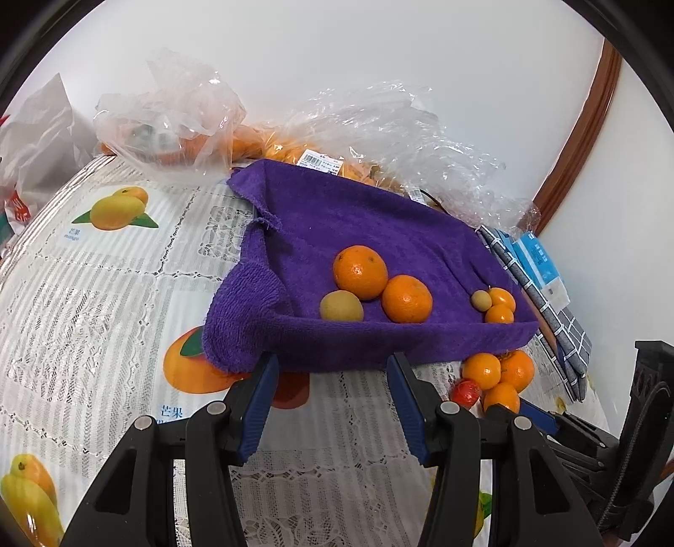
Question: Taking depth into account, what's the distance between the yellow-green fruit at (341, 306) and the purple towel at (379, 227)? Tell me briefly.
Answer: Just about 0.176 meters.

Question: Depth-wise, which is further back, the yellow-green fruit at (341, 306) or the purple towel at (379, 227)? Tell me briefly.
Answer: It would be the purple towel.

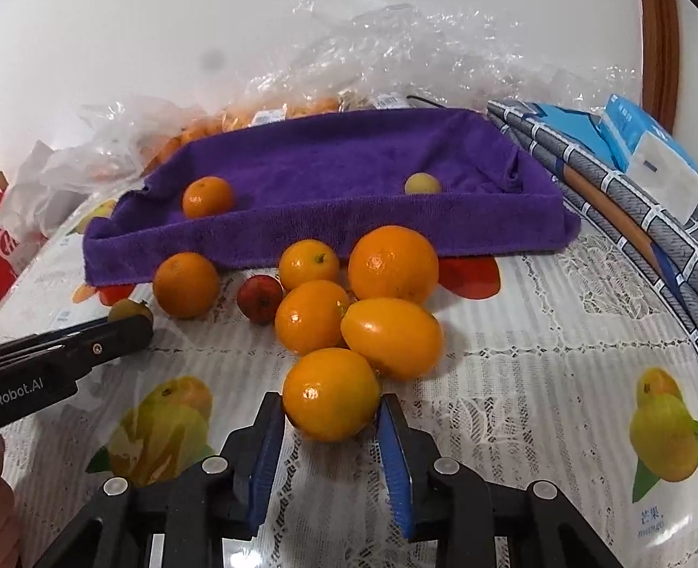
Question: Taking depth into account, what's the distance between the spot at (189, 85) and the worktop at (514, 383)? Tell me briefly.
Answer: Just about 0.599 meters.

Question: Depth-wise, which is further back, the spot at (194, 192) or the spot at (421, 333)? Tell me briefly.
Answer: It would be the spot at (194, 192).

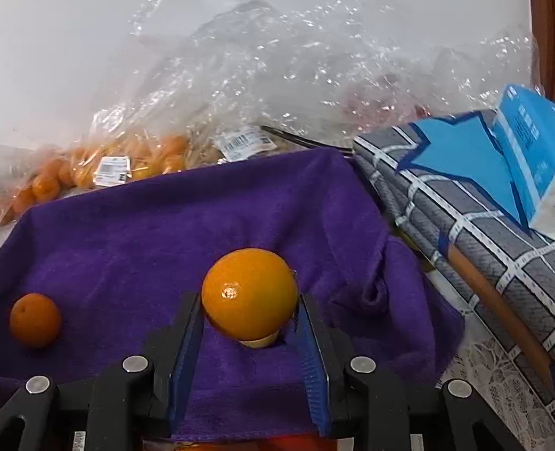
Question: Taking depth into account, what's the distance between the spot at (437, 340) and the orange at (250, 294)? Tell me briefly.
Answer: Just about 0.120 meters.

Question: Depth-wise, which is further back, the orange at (250, 294) or the spot at (437, 340)? Tell me briefly.
Answer: It would be the spot at (437, 340).

